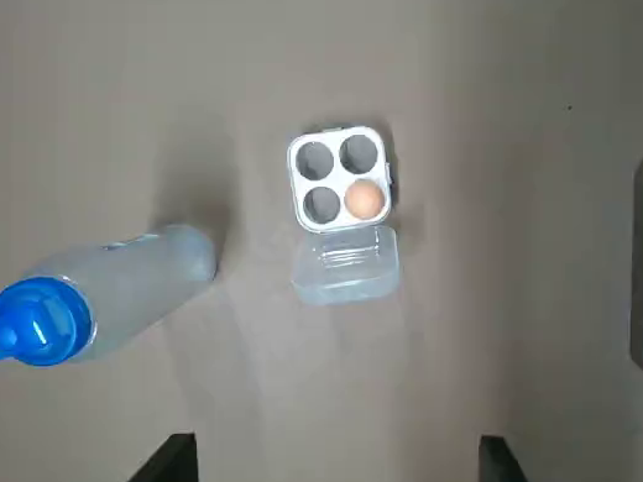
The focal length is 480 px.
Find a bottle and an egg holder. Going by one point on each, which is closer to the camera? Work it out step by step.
Bottle: pixel (85, 299), depth ≈ 34.1 cm
Egg holder: pixel (346, 262), depth ≈ 52.5 cm
Comparison: 34.1 < 52.5
Closer to the camera: bottle
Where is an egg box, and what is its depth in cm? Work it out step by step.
Location: (330, 160)
Edges: (332, 128), (348, 227)
Apparent span = sqrt((348 - 332)^2 + (227 - 128)^2) = 100 px
Actual span ≈ 10.3 cm
Distance = focal length * actual span / apparent span = 480 * 10.3 / 100 = 49.4 cm
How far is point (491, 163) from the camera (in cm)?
52.7
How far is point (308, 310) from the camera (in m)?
0.574
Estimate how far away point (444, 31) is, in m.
0.498
